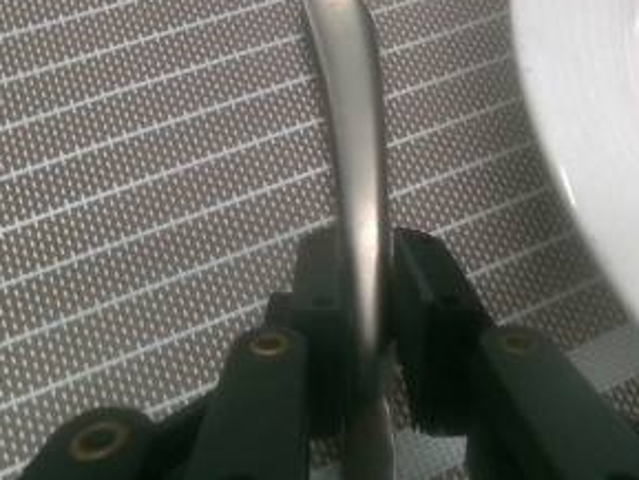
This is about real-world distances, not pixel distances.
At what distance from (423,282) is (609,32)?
2.74 inches

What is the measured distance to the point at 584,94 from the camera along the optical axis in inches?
3.60

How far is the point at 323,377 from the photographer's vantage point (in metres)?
0.07

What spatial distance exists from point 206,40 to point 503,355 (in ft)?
0.34

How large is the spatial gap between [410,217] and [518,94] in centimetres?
5.1

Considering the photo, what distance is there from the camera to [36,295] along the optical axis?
0.11 m

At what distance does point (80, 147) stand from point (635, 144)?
4.75 inches

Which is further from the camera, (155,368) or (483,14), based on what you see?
(483,14)

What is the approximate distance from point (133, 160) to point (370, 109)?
0.06m

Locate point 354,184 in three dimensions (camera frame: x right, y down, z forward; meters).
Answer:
(0.007, -0.011, 0.100)

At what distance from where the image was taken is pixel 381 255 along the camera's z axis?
3.74 inches

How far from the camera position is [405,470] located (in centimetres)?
8.6

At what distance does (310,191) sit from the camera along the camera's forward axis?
112mm

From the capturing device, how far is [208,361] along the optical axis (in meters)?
0.10

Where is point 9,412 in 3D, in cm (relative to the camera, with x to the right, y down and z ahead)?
(-6.4, 3.6, 9.9)

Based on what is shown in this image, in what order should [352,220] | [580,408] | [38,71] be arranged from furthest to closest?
1. [38,71]
2. [352,220]
3. [580,408]

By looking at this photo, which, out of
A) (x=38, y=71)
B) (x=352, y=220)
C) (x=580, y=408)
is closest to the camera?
(x=580, y=408)

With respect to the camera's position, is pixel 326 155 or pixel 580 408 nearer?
pixel 580 408

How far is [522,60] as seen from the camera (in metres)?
0.09

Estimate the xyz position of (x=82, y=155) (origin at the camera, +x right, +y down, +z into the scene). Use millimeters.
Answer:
(-56, -20, 114)

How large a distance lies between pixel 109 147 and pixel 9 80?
3.1 centimetres

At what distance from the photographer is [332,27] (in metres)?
0.11

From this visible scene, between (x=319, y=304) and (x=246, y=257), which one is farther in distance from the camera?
(x=246, y=257)
